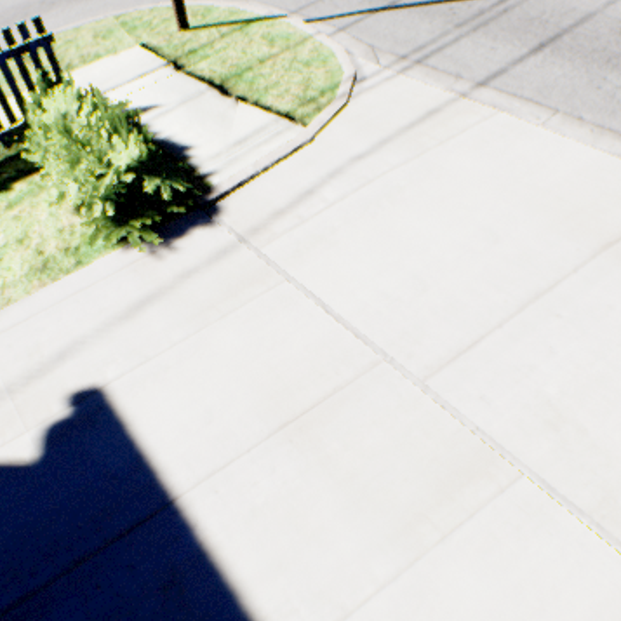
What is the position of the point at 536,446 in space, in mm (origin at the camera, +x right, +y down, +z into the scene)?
(1431, 895, 3666)

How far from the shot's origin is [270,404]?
405cm

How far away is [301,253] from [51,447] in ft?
9.03

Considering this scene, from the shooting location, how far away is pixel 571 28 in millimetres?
8018

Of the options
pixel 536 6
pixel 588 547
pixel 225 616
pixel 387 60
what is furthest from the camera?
pixel 536 6

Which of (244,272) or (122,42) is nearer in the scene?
(244,272)

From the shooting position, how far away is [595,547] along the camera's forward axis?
3.18m

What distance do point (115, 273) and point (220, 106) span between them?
3094mm

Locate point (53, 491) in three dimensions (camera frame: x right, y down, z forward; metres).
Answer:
(-1.82, 1.28, 3.62)

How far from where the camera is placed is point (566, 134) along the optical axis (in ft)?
20.3

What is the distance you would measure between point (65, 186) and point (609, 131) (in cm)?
566

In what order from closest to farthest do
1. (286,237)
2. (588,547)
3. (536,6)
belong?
1. (588,547)
2. (286,237)
3. (536,6)

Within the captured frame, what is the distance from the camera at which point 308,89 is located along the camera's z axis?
24.3 ft

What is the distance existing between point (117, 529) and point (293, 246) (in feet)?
9.86

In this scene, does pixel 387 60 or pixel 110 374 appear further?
pixel 387 60

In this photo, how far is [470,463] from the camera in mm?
3606

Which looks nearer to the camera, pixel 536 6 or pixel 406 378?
pixel 406 378

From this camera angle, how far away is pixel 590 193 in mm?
5456

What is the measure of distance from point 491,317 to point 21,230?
4.90 m

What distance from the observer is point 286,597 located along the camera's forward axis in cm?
304

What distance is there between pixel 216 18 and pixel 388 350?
7.61m

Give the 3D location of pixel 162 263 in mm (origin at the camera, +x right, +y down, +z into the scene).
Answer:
(-1451, -429, 5343)

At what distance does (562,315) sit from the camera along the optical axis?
14.4 ft
